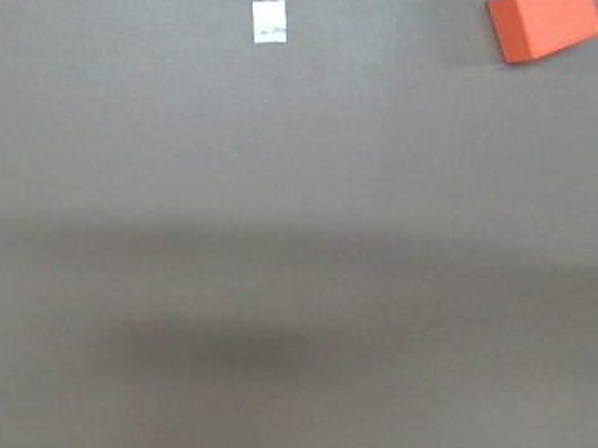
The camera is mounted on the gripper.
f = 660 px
The orange cube at (543, 10) has a depth from the camera of 0.46 m.
The range from the camera to the white tag at (272, 21) is 0.49 m.
The distance from the camera to the bare worktop at (19, 170) is 0.49 m.
The 3D distance between the bare worktop at (19, 170) and point (497, 169) comes to 0.37 m.
The distance between the lens and point (497, 169) is 0.53 m.
